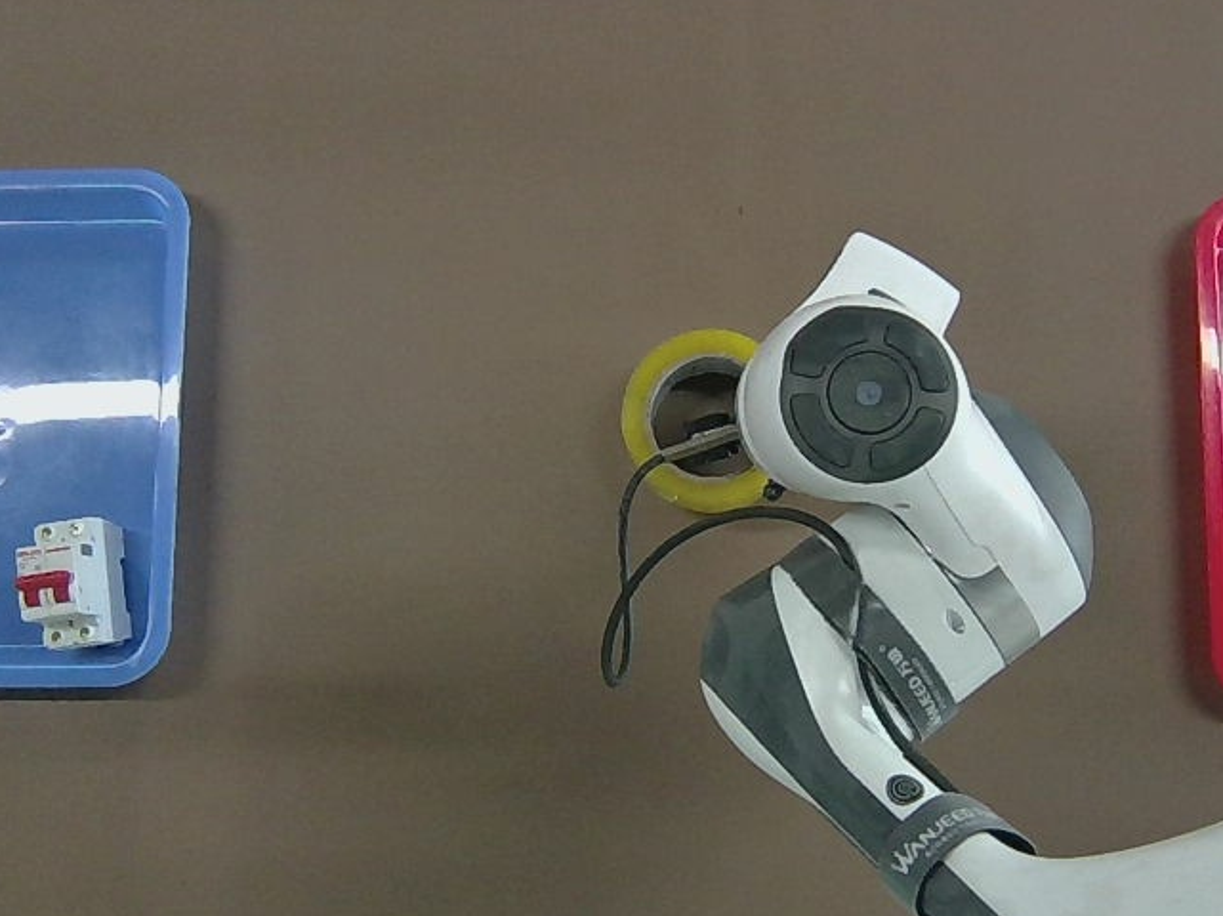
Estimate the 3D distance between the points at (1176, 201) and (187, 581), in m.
0.69
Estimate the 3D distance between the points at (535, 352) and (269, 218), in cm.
20.2
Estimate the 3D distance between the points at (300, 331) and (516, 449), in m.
0.17
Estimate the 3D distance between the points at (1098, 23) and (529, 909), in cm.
69.7
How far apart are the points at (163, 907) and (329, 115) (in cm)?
52.7
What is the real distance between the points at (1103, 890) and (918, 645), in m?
0.13
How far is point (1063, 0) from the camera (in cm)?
89.0
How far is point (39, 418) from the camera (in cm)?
85.4
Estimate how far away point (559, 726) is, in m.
0.84
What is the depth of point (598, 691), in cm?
84.2
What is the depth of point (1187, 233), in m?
0.88
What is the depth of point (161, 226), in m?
0.86
